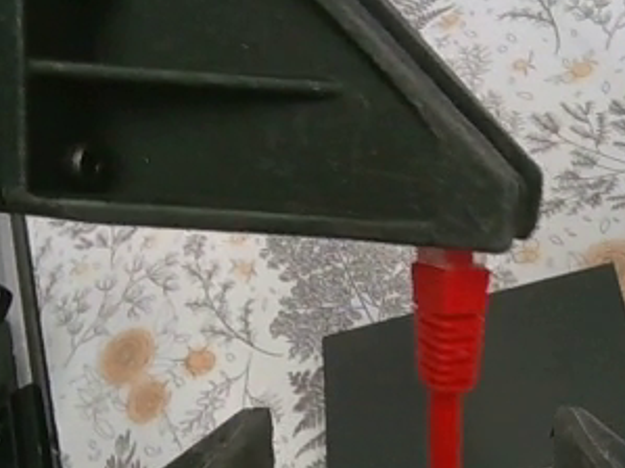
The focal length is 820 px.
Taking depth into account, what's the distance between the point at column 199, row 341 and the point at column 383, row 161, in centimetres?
39.5 centimetres
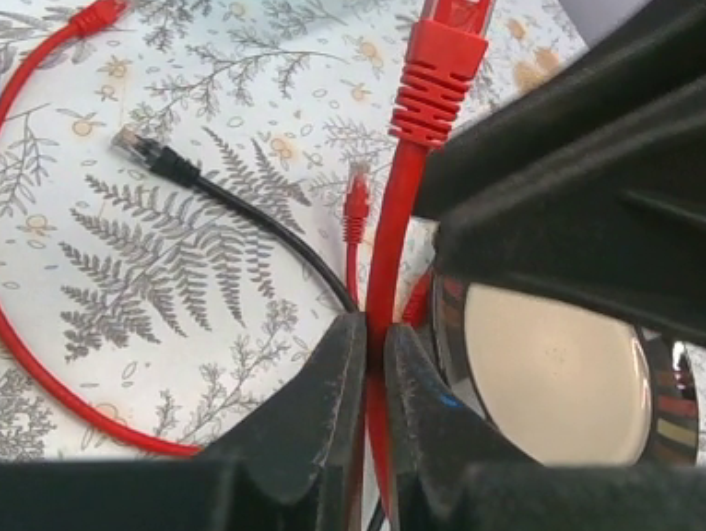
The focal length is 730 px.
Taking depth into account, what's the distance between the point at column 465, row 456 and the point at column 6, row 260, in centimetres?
28.1 centimetres
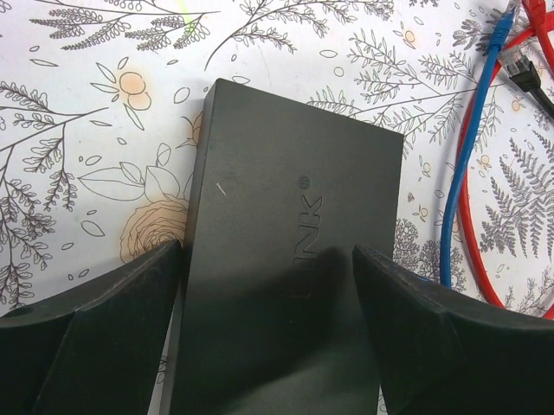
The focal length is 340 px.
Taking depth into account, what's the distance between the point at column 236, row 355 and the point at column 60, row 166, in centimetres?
10.4 centimetres
